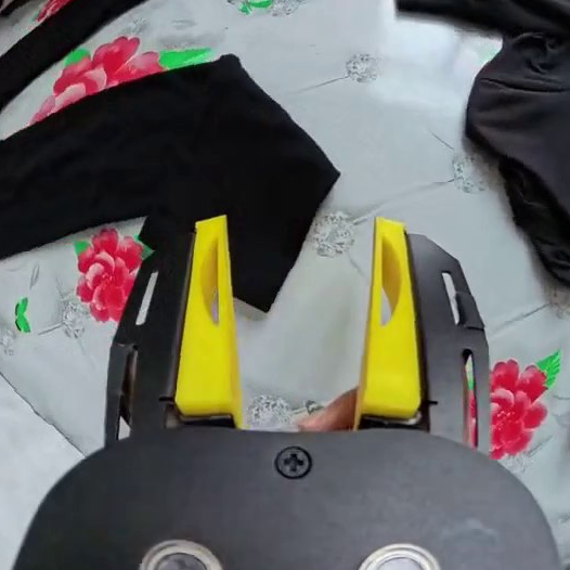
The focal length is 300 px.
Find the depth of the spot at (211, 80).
Around 22.7 cm.
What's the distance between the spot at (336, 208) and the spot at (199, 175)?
Around 11.3 cm.
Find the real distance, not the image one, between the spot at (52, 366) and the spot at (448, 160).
Around 40.9 cm.
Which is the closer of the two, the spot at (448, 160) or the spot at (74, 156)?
The spot at (448, 160).
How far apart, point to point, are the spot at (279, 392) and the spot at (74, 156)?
Around 29.9 cm.
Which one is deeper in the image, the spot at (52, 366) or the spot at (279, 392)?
The spot at (52, 366).
